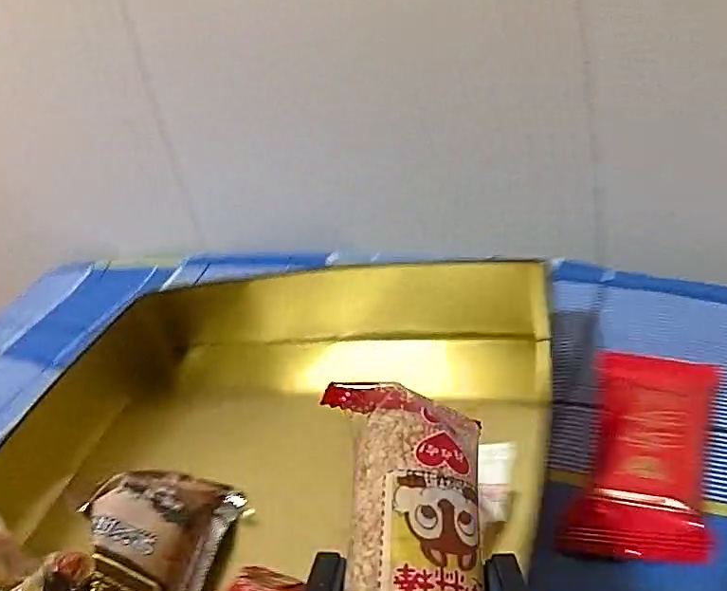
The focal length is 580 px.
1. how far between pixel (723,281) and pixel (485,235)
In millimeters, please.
183 mm
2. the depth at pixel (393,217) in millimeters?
473 mm
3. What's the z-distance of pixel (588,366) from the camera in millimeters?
286 mm
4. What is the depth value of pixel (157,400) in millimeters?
359 mm
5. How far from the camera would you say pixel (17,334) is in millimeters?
562 mm
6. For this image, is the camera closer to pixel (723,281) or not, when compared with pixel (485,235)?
Yes
